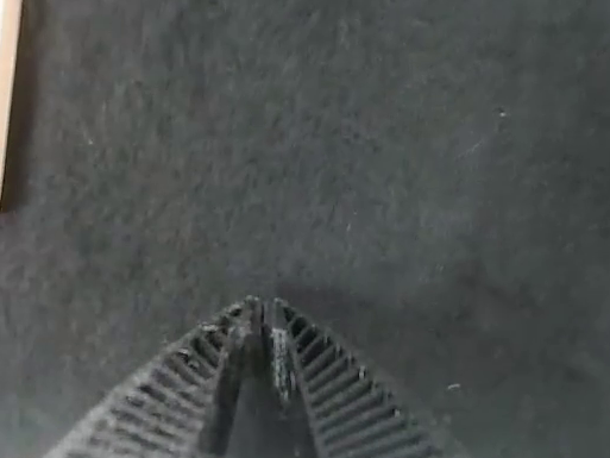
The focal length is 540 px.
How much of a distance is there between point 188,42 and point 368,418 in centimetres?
9.3

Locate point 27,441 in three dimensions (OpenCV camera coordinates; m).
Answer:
(-0.063, 0.048, 0.121)

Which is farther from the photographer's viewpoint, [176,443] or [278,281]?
[278,281]

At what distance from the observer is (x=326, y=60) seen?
13.0cm

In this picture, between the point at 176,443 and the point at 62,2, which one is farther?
the point at 62,2

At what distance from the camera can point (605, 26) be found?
0.138 m

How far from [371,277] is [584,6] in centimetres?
8.7

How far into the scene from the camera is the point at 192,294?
126 mm

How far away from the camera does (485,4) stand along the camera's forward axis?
5.32 inches

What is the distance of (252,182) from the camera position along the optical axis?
12.7 centimetres

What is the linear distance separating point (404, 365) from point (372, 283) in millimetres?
21

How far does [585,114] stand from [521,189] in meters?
0.025

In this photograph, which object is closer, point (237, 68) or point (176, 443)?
point (176, 443)

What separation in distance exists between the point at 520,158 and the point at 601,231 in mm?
27

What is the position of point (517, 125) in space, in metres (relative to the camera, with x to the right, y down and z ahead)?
(0.052, -0.025, 0.135)

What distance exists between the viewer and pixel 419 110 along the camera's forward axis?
13.2cm

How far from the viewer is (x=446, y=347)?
0.433 ft

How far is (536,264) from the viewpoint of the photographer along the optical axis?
0.135m

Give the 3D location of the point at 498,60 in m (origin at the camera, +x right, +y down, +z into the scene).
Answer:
(0.048, -0.041, 0.135)

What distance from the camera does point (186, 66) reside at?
128 millimetres

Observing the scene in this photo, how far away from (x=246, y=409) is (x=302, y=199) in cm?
5.2
